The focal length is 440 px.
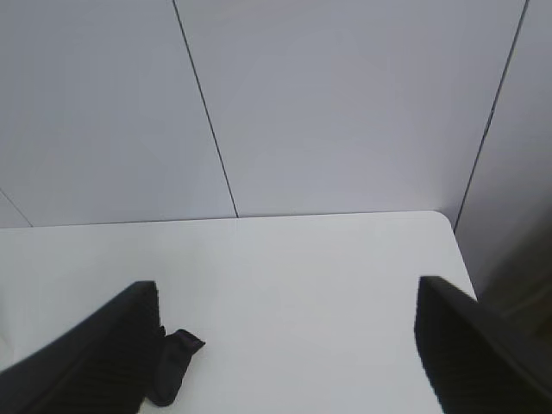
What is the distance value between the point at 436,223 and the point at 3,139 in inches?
26.93

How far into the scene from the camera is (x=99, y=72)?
0.567 m

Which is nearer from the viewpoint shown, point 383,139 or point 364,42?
point 364,42

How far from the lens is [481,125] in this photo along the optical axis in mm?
604

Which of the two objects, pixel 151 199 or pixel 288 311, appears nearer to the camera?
pixel 288 311

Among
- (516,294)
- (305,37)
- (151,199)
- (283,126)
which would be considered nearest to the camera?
(305,37)

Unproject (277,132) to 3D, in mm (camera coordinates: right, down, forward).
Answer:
(-2, -92, 623)

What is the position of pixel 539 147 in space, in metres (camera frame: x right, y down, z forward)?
(0.371, -0.072, 0.636)

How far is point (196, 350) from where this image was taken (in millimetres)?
564

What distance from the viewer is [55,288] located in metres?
0.691

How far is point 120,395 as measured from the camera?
0.314 ft

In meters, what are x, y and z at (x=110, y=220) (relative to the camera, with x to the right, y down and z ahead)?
(-0.296, 0.041, 0.782)

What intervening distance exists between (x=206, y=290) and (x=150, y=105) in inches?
11.01

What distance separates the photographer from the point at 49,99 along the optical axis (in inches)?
23.66

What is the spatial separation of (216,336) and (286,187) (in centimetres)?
24.9

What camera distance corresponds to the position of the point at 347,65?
1.777ft

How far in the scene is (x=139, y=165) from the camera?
0.684 m

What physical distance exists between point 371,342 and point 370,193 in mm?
235

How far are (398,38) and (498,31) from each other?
11.1 cm

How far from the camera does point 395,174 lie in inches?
26.61

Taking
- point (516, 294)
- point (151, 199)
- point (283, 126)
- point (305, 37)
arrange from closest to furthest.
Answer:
point (305, 37), point (283, 126), point (151, 199), point (516, 294)

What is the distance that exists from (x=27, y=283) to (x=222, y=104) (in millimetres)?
427

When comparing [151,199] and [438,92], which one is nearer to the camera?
[438,92]
